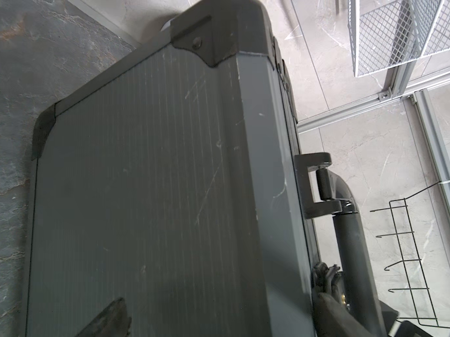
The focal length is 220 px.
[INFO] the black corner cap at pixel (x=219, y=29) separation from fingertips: 125 mm
